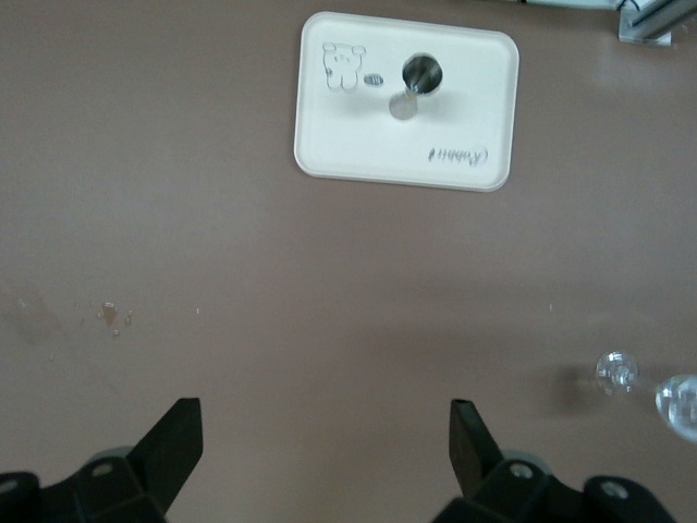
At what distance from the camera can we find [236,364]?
601 mm

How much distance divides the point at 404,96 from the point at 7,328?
0.634 meters

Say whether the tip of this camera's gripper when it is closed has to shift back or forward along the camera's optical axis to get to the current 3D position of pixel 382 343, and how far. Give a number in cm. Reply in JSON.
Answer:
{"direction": "forward", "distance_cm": 45.1}

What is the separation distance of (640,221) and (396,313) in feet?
1.307

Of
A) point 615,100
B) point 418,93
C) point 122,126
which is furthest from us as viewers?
point 615,100

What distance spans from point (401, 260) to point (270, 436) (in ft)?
1.041

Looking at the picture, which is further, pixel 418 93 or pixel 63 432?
pixel 63 432

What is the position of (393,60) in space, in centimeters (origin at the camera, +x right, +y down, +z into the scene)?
(5.9, -28.8, 58.9)

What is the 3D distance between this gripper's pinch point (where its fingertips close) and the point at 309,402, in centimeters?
47.1

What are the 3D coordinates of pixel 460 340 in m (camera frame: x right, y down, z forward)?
(0.160, 0.110, 0.625)

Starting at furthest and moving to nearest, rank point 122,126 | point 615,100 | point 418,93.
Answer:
point 615,100 > point 122,126 > point 418,93

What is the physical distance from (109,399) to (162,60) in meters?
0.474

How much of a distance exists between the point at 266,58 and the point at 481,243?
400 millimetres

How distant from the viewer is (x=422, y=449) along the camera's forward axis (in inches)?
24.83

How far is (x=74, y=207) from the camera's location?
0.569m

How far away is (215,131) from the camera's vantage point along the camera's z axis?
57.7cm

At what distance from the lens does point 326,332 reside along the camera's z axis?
0.608 m

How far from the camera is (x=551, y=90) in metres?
0.611

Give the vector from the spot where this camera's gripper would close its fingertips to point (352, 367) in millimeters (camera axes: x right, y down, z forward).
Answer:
(11, 85, 450)

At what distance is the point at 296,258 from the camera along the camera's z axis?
598 mm

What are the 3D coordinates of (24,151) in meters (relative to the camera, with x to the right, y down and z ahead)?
(-0.437, -0.152, 0.559)

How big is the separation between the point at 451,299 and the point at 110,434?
1.720 feet

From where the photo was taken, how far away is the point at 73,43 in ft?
1.821

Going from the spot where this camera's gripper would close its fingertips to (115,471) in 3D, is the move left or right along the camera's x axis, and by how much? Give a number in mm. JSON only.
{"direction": "left", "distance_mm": 49}

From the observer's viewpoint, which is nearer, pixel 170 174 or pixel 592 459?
pixel 170 174

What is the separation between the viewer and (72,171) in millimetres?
565
